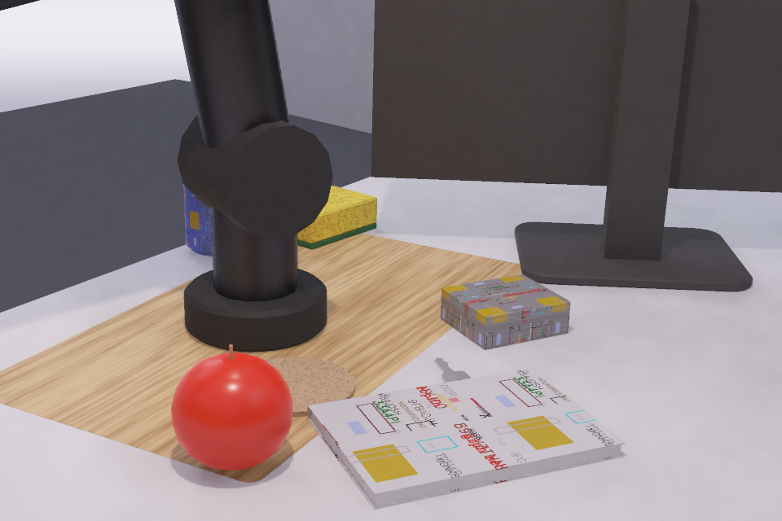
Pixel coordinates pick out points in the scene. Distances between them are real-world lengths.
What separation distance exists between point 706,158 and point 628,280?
15.1cm

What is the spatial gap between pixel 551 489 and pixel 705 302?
37.9 cm

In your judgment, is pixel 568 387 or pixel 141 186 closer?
pixel 568 387

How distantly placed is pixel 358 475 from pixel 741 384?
330mm

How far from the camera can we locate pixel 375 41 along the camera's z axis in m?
1.038

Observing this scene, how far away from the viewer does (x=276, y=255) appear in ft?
2.844

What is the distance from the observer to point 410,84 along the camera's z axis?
41.32 inches

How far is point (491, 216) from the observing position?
122.7 centimetres

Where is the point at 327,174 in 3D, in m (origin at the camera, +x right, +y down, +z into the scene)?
(-0.050, -0.068, 0.853)

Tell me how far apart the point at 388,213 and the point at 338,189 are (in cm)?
7.3

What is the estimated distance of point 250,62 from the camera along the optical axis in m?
0.804

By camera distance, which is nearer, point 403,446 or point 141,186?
point 403,446

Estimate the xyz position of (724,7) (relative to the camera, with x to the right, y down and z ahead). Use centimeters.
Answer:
(31.1, -23.6, 101.2)

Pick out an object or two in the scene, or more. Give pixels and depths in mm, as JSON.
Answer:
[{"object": "box", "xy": [504, 311], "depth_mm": 881}, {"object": "book", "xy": [459, 435], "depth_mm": 722}]

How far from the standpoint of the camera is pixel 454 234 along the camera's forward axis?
3.822 ft

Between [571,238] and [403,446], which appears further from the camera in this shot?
[571,238]

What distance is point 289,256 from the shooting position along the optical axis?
87.8cm

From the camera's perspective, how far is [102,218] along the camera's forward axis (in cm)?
427.5
